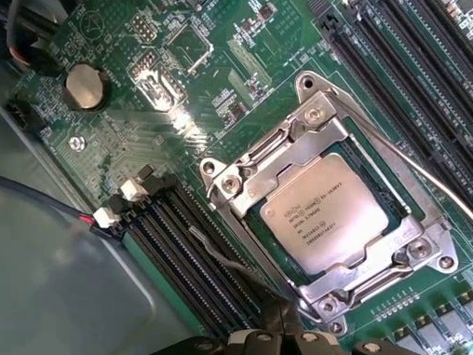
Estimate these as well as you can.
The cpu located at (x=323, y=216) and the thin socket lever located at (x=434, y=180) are 0.045 meters apart.
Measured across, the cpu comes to 0.043 meters.
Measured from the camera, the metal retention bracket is 0.149 meters away.
